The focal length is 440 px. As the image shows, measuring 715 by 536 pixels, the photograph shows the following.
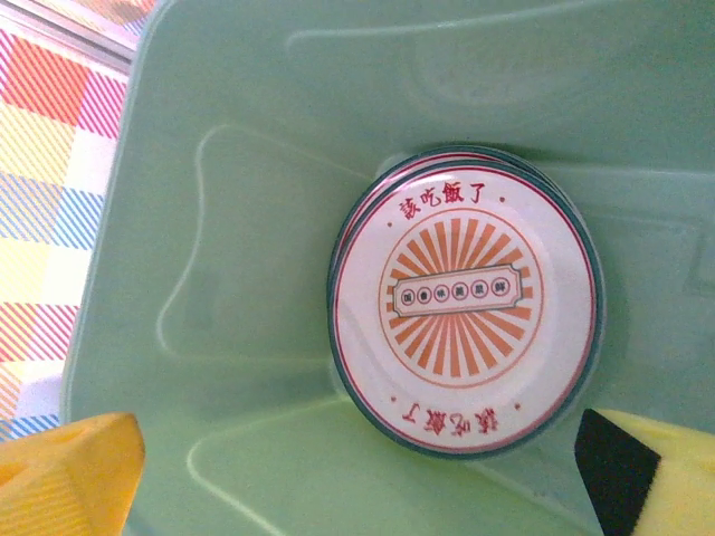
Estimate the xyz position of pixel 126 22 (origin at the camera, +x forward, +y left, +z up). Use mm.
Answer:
(544, 282, 309)

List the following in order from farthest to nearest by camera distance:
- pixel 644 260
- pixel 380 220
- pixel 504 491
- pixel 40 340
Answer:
pixel 40 340, pixel 380 220, pixel 504 491, pixel 644 260

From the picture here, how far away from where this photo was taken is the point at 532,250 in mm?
252

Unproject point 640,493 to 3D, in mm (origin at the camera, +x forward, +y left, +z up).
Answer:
(74, -49, -38)

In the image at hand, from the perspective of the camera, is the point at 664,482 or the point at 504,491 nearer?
the point at 664,482

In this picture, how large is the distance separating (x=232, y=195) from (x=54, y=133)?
0.500 metres

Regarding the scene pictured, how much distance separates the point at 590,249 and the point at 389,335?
0.452 ft

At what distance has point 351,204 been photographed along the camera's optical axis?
34.5 centimetres

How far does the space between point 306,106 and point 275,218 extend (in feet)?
0.248

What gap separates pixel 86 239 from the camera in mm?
665

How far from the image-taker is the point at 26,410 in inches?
25.46

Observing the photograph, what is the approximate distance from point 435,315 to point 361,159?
129mm

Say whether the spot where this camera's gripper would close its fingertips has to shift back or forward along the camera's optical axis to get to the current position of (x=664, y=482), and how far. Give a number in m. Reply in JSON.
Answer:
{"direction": "back", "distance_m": 0.024}

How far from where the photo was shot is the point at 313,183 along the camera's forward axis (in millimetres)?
315

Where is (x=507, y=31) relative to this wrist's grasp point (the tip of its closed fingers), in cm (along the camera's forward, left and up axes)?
(6.8, -5.6, 12.3)

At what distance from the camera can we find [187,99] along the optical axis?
237 mm

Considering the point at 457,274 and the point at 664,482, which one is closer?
the point at 664,482

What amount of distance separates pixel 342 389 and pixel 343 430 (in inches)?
2.05

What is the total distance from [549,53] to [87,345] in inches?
10.12

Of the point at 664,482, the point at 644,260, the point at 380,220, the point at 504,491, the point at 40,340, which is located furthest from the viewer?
the point at 40,340

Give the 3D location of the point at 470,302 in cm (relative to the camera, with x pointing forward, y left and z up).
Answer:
(27.2, -7.4, -2.0)

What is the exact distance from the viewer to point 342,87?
25.1 centimetres

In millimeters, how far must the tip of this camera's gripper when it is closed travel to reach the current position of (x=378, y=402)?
206

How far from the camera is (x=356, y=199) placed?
1.134 feet

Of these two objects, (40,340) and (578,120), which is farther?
(40,340)

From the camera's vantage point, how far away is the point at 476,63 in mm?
188

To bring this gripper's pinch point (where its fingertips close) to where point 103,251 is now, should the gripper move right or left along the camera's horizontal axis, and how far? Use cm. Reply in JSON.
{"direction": "left", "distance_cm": 13.2}
